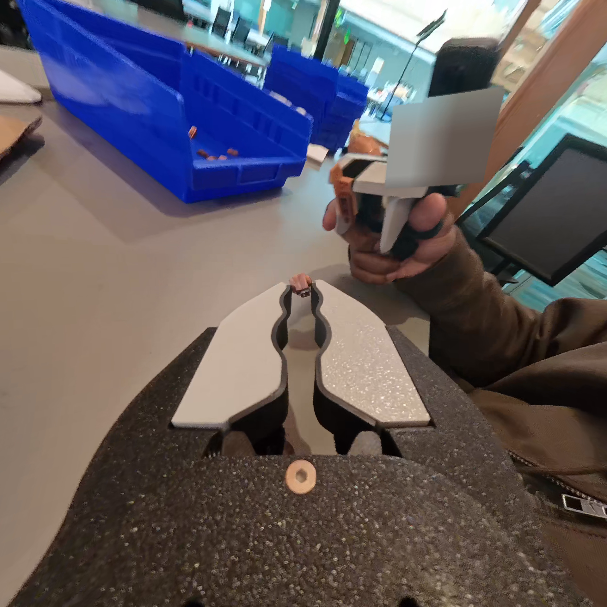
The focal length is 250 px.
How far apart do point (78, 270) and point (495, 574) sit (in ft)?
0.825

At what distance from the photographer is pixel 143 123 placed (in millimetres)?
258

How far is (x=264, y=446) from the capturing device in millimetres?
151

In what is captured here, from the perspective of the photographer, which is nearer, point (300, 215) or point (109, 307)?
point (109, 307)

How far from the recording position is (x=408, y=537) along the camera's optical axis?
0.138ft

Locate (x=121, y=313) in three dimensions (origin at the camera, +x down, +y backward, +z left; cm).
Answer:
(0.7, -17.6, 12.5)

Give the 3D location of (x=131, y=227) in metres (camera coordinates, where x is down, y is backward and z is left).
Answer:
(-0.071, -0.235, 0.159)

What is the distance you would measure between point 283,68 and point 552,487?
3.732 ft

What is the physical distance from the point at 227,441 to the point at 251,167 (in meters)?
0.321

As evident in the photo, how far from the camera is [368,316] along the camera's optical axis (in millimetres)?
100

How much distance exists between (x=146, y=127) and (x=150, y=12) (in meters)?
3.090

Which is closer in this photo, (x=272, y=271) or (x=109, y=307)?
(x=109, y=307)

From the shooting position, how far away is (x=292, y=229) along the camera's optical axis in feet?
1.114

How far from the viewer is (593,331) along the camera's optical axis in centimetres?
29.5

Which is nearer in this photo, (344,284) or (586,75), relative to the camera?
(344,284)

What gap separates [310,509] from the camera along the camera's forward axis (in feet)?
0.149

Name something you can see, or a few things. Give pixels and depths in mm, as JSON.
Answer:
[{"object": "grey table", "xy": [98, 262], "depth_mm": 197}, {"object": "blue bin", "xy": [184, 125], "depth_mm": 226}, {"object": "small brown brick", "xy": [300, 285], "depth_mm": 135}, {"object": "dark screen", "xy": [542, 213], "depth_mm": 702}]

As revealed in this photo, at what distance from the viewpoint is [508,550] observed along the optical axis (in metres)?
0.041
